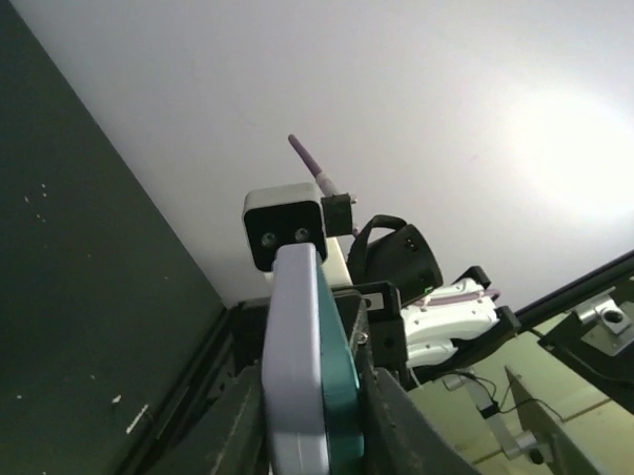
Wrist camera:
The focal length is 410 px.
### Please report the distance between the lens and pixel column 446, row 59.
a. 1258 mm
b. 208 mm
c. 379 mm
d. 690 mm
d

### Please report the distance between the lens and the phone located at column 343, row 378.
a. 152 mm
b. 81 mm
b

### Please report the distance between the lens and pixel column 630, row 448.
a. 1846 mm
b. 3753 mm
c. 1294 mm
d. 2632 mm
d

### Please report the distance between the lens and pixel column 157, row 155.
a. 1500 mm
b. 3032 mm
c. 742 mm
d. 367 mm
c

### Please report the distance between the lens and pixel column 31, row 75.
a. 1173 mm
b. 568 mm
b

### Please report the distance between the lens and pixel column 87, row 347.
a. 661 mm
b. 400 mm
b

